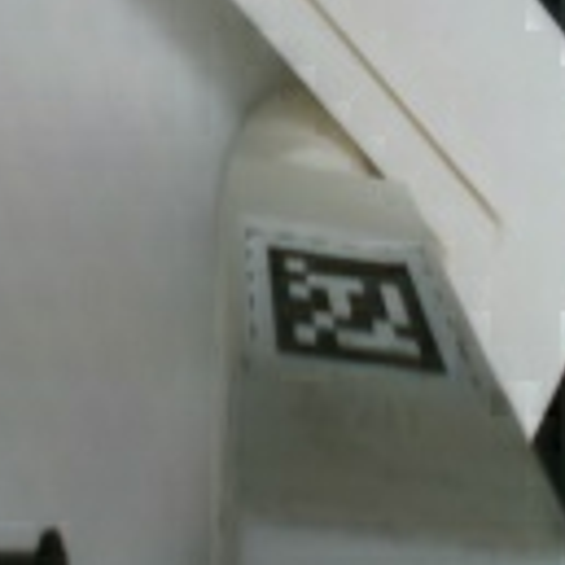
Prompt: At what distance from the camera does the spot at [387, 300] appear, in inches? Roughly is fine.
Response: Approx. 4 inches.

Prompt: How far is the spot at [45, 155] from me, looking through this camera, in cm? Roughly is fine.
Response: Approx. 14 centimeters.

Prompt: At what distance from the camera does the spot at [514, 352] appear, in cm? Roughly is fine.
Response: Approx. 13 centimeters.

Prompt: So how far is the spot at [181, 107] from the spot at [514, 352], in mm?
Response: Approx. 72 millimeters.

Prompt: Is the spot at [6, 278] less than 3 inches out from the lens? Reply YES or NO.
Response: NO.

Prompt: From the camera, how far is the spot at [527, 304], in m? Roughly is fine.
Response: Approx. 0.13 meters.

